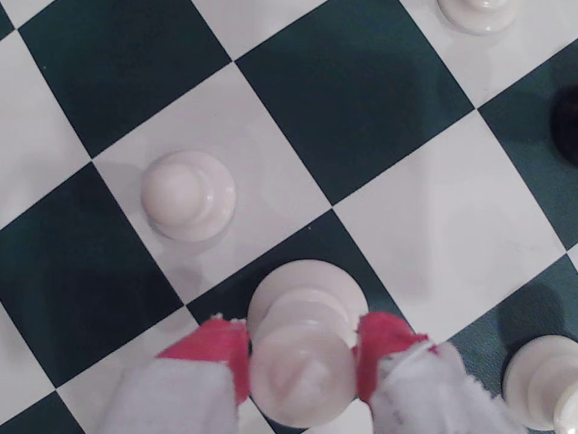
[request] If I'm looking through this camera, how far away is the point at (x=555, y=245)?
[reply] 15 centimeters
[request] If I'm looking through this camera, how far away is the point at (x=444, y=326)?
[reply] 15 centimeters
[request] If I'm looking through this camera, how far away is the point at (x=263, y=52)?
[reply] 16 centimeters
